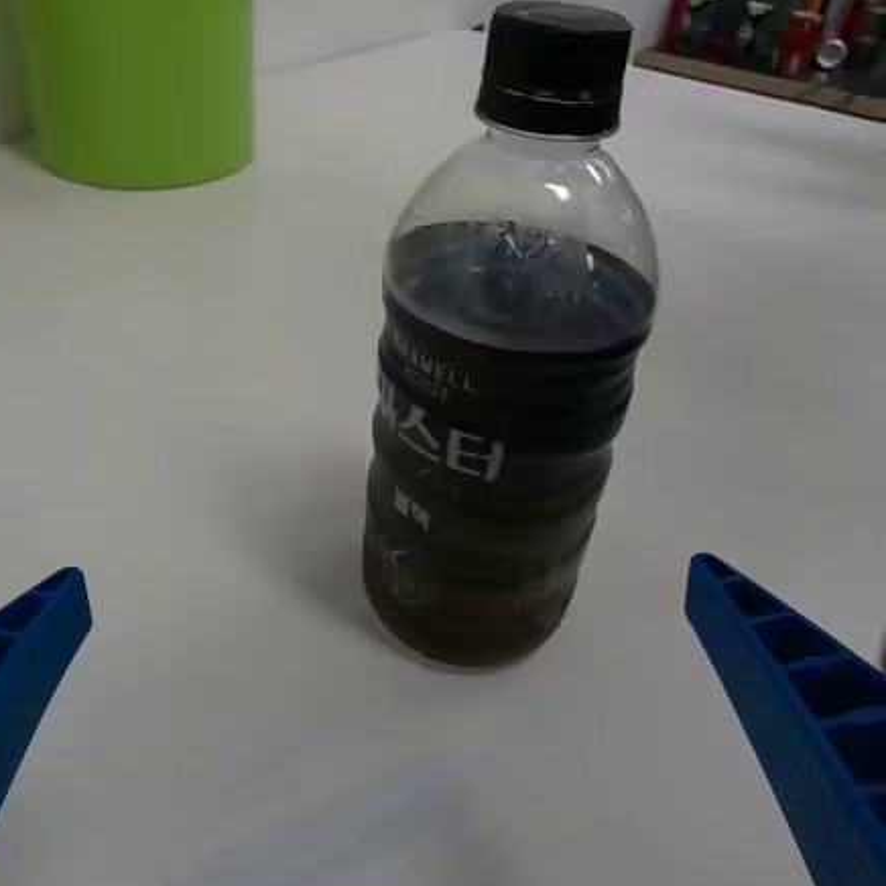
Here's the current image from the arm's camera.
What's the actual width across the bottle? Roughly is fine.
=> 6 cm.
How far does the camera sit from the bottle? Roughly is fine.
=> 19 cm.
